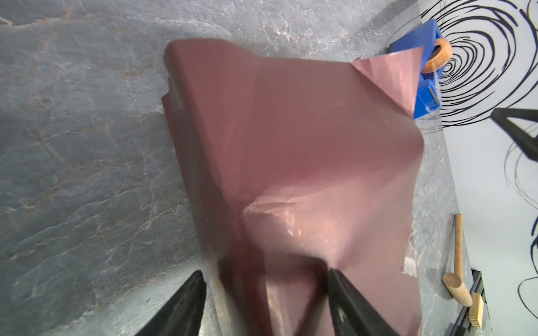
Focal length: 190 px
Nudging the orange tape roll sideways with fingers on its right side in the camera's view: away from the gripper or toward the gripper? toward the gripper
In the camera image, does the orange tape roll fail to be on the gripper's left? yes
